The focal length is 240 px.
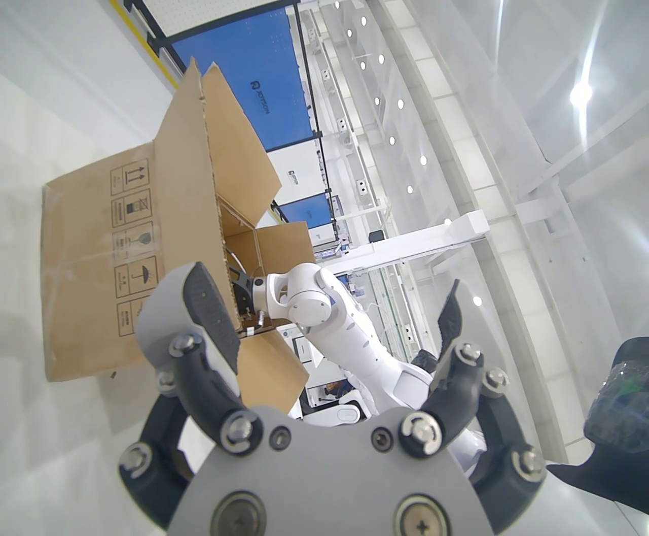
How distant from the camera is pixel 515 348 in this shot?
4722mm

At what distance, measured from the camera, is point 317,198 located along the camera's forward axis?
424.0 cm

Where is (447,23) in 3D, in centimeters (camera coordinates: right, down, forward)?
(225.6, -476.2, 432.0)

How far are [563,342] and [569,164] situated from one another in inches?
120.73

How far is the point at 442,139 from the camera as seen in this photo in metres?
5.179

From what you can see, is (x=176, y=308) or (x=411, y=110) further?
(x=411, y=110)

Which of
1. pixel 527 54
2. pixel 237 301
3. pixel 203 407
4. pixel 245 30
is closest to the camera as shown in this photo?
pixel 203 407

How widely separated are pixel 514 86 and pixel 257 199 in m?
5.326

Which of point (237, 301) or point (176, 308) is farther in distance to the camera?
point (237, 301)

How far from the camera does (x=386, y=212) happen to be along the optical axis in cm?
701.6

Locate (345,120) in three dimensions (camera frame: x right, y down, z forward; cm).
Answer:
(37.3, -401.9, 651.1)

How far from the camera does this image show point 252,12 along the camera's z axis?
1.711m

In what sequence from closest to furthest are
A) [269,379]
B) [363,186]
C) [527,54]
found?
[269,379], [527,54], [363,186]

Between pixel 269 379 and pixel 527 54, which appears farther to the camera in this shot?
pixel 527 54

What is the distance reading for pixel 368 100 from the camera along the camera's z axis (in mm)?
6854

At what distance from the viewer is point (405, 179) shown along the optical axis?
6529 millimetres

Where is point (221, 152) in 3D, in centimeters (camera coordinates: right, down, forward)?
(-16.6, -17.5, 35.8)

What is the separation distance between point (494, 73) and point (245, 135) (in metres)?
5.551

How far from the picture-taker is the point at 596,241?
334.7 cm

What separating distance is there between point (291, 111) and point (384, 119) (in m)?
5.121

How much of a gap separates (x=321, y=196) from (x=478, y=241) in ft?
11.574

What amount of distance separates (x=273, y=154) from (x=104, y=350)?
3294mm

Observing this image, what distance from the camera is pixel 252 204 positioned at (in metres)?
0.499
